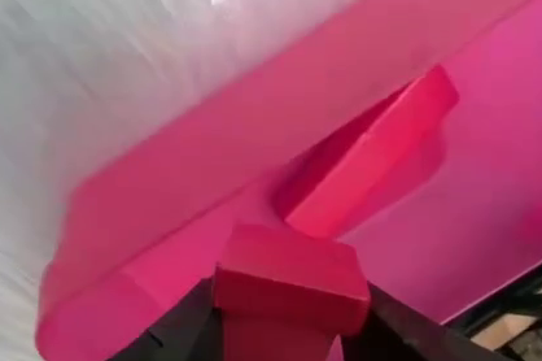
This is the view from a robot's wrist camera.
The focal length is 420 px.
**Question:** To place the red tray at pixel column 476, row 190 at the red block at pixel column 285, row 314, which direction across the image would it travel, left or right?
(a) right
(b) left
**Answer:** (b) left

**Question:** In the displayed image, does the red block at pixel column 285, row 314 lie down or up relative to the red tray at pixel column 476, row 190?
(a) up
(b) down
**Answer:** (b) down

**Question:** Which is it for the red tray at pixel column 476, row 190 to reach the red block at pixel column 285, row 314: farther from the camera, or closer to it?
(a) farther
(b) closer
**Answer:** (b) closer

